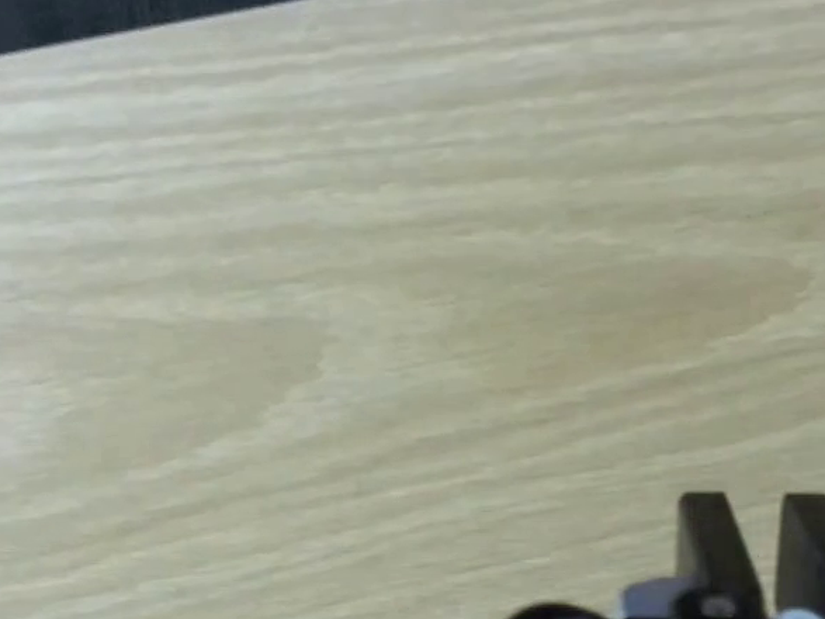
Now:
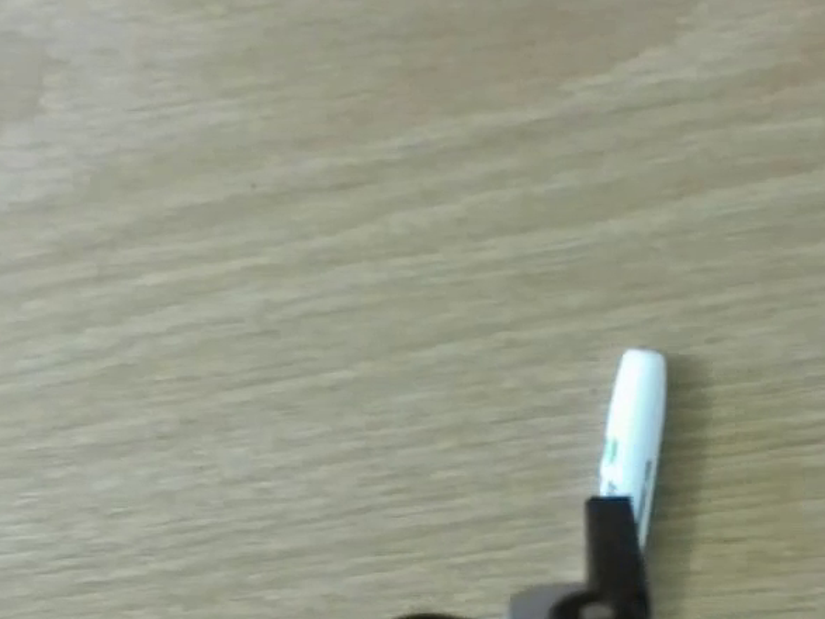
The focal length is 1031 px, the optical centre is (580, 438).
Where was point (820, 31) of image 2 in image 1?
out of view
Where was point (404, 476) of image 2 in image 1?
out of view
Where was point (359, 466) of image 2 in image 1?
out of view
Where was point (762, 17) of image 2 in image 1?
out of view
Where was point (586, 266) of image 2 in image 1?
[727, 476]
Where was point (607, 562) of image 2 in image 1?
on the gripper
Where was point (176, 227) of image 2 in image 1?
[416, 454]
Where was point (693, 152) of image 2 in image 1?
[809, 389]
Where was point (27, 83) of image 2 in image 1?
[309, 353]
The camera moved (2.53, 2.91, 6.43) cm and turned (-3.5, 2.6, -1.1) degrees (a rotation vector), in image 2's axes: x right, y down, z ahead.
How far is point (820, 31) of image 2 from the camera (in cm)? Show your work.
In image 1: out of view, so can't triangulate
Depth by eye ~ 20.4 cm
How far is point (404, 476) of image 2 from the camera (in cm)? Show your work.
In image 1: out of view, so can't triangulate
Depth by eye ~ 21.8 cm
